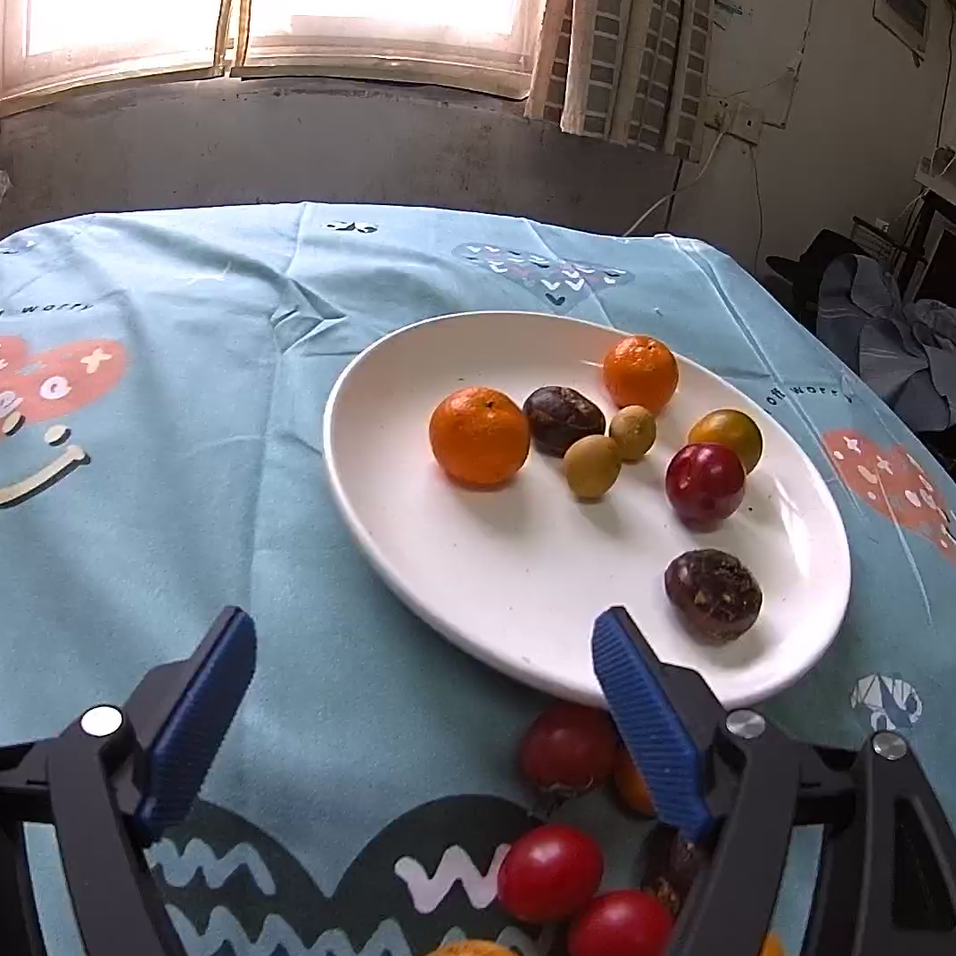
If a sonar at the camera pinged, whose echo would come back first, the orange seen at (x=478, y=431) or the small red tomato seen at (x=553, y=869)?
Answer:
the small red tomato
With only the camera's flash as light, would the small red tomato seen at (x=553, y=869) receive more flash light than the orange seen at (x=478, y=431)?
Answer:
yes
